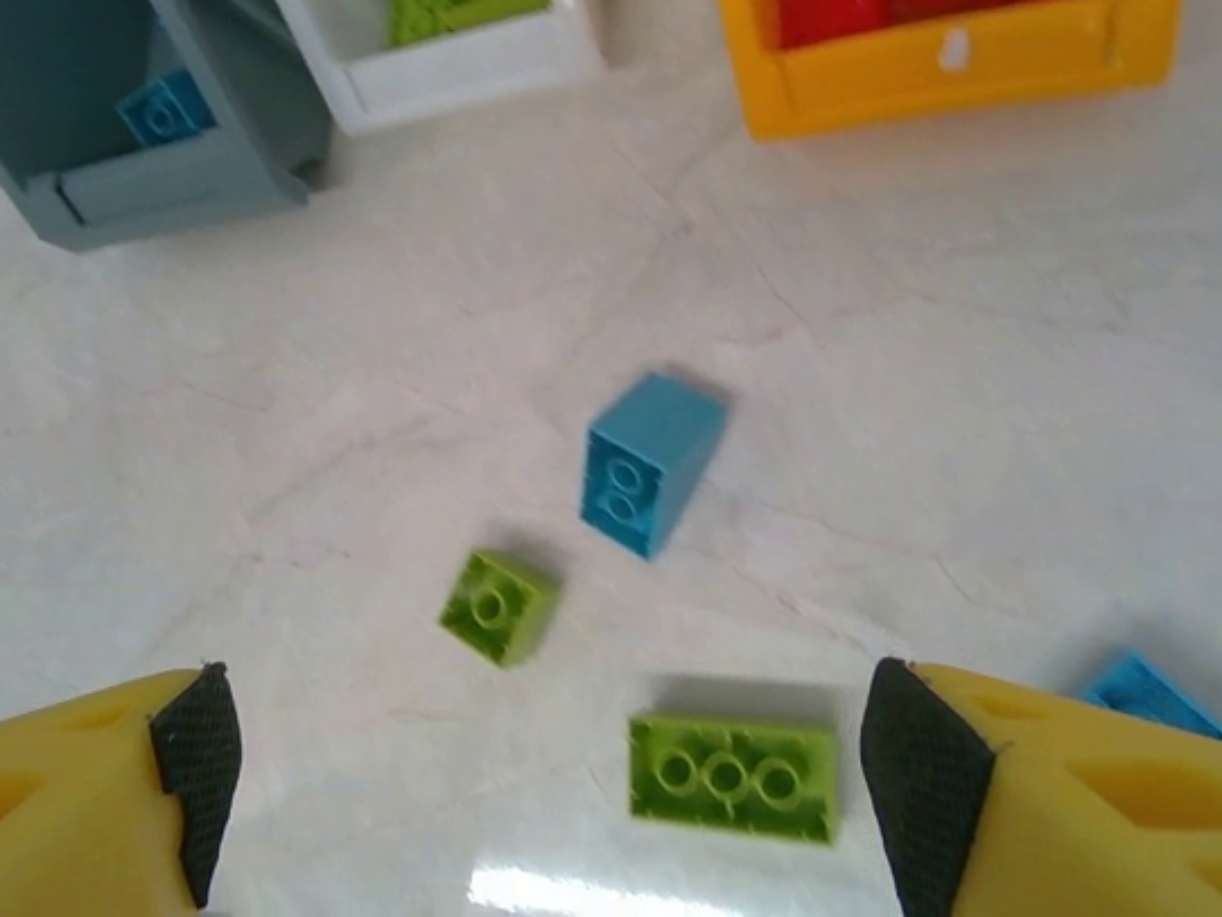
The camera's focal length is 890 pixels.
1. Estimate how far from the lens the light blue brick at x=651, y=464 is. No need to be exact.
28 centimetres or so.
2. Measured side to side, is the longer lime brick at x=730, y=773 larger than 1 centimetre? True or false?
true
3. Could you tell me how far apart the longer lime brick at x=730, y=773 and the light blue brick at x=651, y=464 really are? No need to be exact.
10 centimetres
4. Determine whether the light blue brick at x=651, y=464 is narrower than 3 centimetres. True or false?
false
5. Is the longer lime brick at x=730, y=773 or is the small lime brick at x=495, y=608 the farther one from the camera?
It's the small lime brick.
